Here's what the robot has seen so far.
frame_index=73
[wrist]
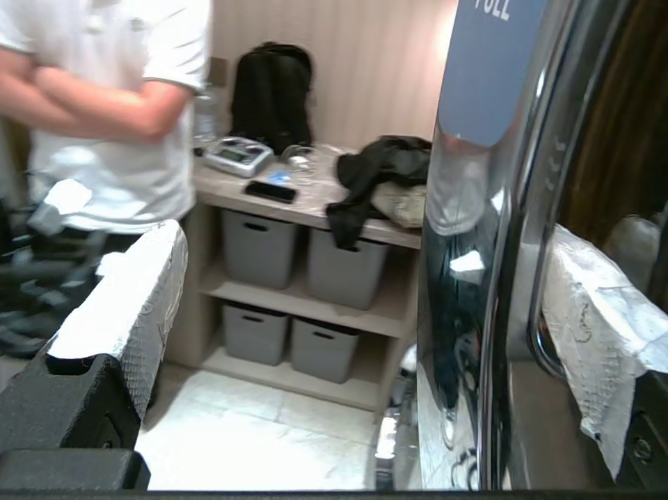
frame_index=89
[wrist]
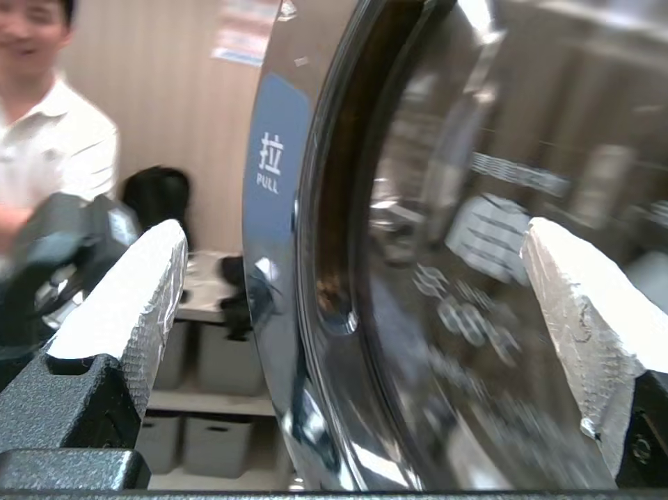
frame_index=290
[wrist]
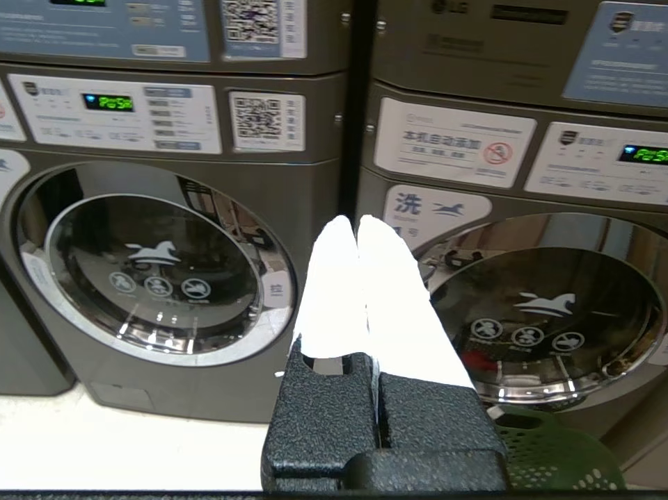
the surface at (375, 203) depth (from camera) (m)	0.7
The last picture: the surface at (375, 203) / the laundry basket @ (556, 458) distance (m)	0.8
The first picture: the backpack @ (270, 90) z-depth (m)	1.3
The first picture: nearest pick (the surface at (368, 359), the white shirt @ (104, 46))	white shirt @ (104, 46)
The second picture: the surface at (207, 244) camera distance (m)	1.8
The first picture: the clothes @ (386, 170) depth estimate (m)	1.2
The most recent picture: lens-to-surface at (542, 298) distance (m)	0.8
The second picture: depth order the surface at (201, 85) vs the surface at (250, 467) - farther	surface at (250, 467)
